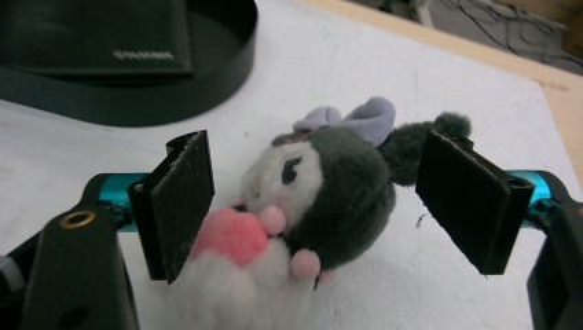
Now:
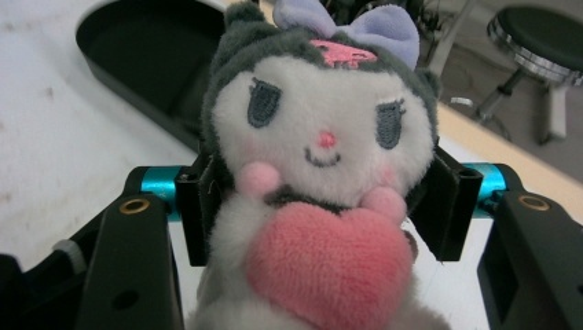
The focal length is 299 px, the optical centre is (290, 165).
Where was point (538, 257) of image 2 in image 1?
on the gripper
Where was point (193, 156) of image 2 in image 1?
[50, 116]
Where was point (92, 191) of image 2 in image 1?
out of view
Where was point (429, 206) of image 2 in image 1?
on the gripper
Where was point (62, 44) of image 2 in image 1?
out of view
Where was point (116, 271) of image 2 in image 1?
on the gripper
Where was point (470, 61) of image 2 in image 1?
out of view
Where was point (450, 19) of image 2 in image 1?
out of view
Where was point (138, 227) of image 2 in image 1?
on the gripper
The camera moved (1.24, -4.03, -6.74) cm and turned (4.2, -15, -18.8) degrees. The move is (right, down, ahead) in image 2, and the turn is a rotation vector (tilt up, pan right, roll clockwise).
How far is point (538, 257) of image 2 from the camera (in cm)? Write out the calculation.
In image 1: it moves with the camera, so can't triangulate
Depth: about 5.6 cm
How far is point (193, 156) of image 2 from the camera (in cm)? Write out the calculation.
In image 1: (50, 116)
Lens distortion: small
With the camera's turn undone = (50, 116) rotated by (-4.2, 15, 18.8) degrees = (179, 92)
Parallax in y = 92 - 156 = -64 px
Pixels from centre = 92 - 165 = -73 px
Depth = (focal length * move down - pixels from centre * move ahead) / parallax = (299 * (-4.03) - (-73) * (-6.74)) / (-64) = (-1204.97 - 492.02) / (-64) = -1696.99 / (-64) = 26.5 cm
